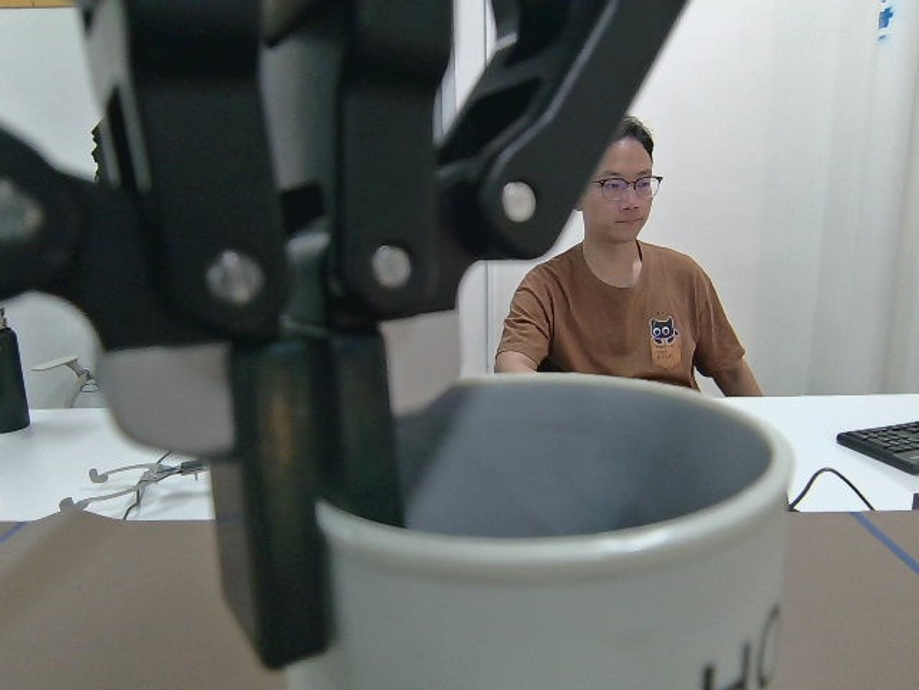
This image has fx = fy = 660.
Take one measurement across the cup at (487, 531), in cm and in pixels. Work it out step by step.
True size ≈ 6.6 cm
Opposite edges: (323, 531), (783, 531)
Size in pixels = 783 − 323 = 460 px
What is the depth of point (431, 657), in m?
0.085
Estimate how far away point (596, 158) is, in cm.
11.4
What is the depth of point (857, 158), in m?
2.290
